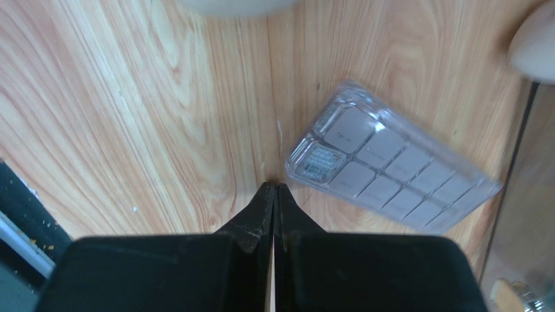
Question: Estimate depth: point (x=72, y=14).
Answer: ~91 mm

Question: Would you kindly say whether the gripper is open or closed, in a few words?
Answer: It looks closed.

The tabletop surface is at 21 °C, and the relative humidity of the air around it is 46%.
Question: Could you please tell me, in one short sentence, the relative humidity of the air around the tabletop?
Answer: The relative humidity of the air around the tabletop is 46%.

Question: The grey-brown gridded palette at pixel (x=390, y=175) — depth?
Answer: ~146 mm

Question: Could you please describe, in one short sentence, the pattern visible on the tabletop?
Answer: The tabletop has a light brown wood-grain pattern of streaks and lines.

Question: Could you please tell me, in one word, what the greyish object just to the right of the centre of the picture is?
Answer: Tray

